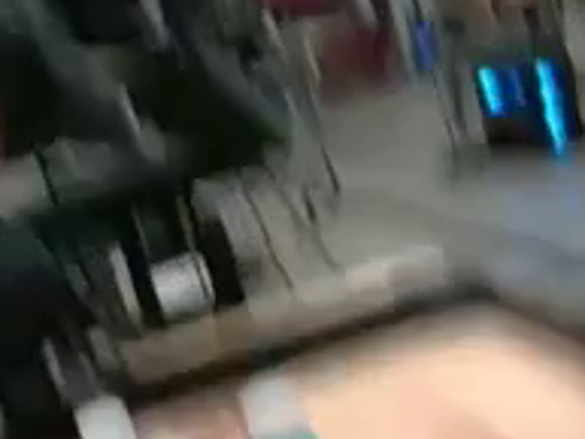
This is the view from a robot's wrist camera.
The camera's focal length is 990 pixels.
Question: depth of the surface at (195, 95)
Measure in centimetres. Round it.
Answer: 48cm

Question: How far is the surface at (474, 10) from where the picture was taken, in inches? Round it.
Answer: 224in

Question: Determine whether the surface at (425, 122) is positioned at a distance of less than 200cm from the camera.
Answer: no

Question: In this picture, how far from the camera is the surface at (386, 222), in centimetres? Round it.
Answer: 482cm

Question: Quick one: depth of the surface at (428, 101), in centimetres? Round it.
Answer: 588cm

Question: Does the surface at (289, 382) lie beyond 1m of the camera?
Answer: no

